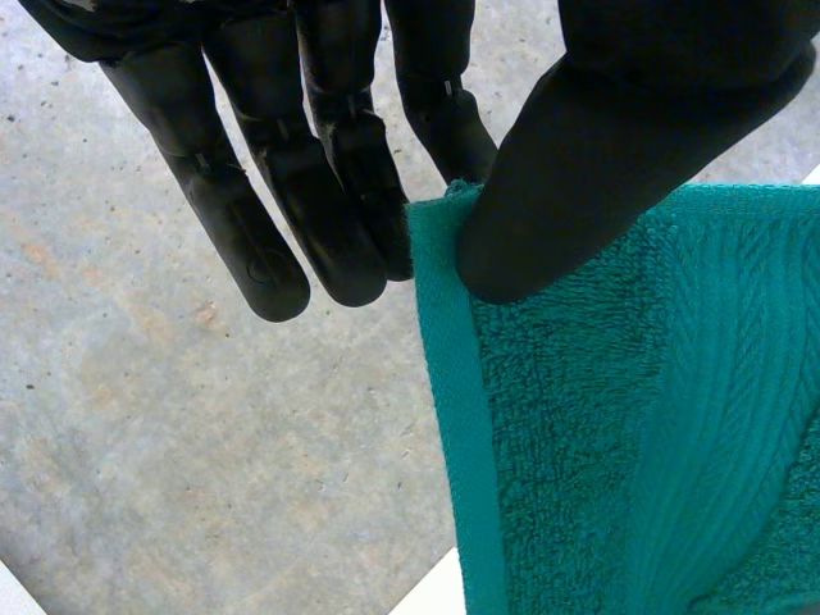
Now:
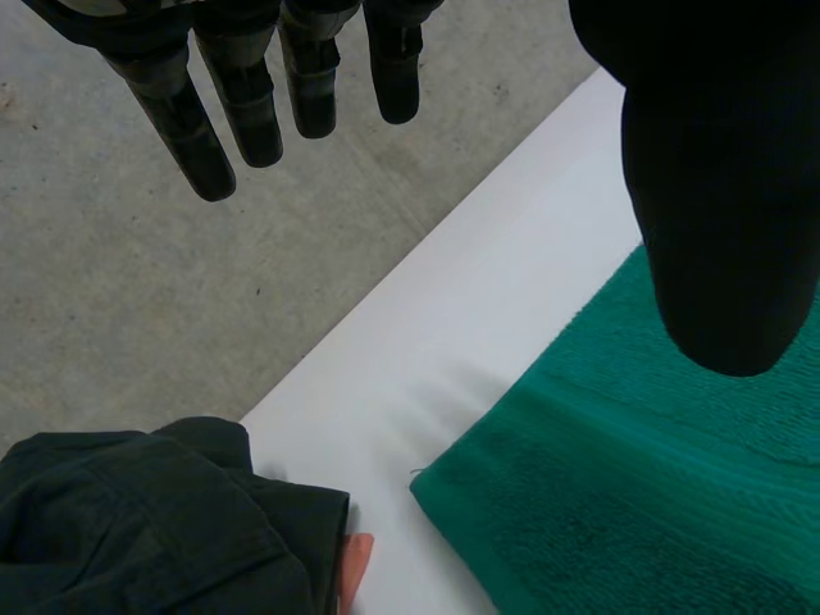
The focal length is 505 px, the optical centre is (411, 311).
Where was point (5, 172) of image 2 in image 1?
[199, 373]
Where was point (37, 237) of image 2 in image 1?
[213, 429]
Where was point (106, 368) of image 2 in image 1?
[252, 560]
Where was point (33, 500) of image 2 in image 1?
out of view
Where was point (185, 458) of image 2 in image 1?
out of view
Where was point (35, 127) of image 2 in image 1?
[227, 335]
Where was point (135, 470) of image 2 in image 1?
out of view
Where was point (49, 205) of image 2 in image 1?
[227, 400]
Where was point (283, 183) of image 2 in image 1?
[427, 378]
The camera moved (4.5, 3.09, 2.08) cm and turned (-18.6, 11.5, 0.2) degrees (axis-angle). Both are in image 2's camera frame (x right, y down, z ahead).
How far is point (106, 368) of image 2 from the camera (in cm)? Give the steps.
Same point in image 1: (252, 560)
Lens distortion: small
Without the rotation = (252, 560) rotated by (18.6, -11.5, -0.2) degrees = (155, 391)
Parallax in x = 155 − 106 = 49 px
Pixels from centre = 155 − 411 = -256 px
Depth = (focal length × move right − pixels from centre × move ahead) ÷ parallax = (505 × 4.5 − (-256) × 2.08) ÷ 49 = (2272.5 − (-532.48)) ÷ 49 = 2804.98 ÷ 49 = 57.2 cm
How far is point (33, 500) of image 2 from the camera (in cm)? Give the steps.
Same point in image 1: out of view, so can't triangulate
Estimated depth ≈ 23.2 cm
